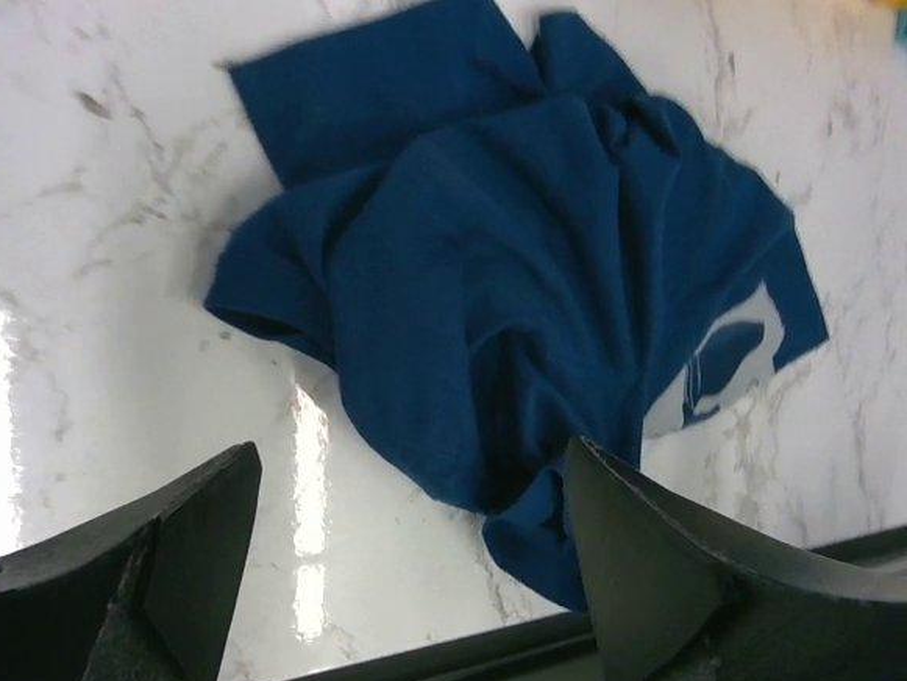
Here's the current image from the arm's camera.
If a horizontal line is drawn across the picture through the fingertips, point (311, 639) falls below it.
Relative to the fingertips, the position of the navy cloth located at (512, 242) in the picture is higher.
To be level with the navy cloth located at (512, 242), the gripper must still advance 6.7 inches.
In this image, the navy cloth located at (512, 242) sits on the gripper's right.
